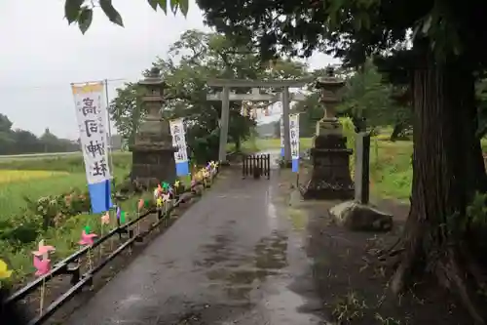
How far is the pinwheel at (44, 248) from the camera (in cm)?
597.3
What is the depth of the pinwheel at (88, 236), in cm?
739.8
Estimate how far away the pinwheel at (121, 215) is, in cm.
1018.8
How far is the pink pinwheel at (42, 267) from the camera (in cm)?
586.5
